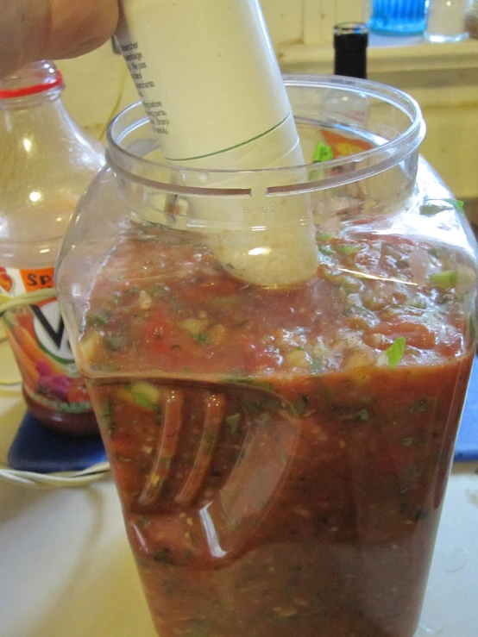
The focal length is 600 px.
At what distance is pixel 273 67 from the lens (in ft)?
1.16

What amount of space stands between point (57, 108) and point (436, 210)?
40 cm

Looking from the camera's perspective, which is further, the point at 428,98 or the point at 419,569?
the point at 428,98

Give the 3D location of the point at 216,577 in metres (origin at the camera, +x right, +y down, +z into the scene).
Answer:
(-0.02, 0.18, 0.42)

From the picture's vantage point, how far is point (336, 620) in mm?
443

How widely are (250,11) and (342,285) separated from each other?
0.54 feet

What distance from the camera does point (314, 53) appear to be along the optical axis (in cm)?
83

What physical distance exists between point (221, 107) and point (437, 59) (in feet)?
2.02

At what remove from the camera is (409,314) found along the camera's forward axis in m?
0.35

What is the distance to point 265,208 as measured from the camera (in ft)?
1.16

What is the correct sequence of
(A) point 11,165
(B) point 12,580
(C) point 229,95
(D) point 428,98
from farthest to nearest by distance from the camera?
(D) point 428,98, (A) point 11,165, (B) point 12,580, (C) point 229,95

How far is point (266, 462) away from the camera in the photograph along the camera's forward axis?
372mm

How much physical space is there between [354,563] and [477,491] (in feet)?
0.72

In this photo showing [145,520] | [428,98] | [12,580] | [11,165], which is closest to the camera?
[145,520]

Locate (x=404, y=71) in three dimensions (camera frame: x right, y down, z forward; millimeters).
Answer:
(233, -348, 846)

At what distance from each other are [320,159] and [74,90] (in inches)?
18.3

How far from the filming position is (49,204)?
0.62m

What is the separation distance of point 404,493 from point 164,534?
0.17 metres

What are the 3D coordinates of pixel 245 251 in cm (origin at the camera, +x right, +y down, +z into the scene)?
(0, -4, 36)

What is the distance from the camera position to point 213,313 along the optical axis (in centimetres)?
36

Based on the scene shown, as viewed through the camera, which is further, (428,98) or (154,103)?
(428,98)

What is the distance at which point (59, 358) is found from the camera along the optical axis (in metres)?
0.63

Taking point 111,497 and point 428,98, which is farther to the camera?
point 428,98
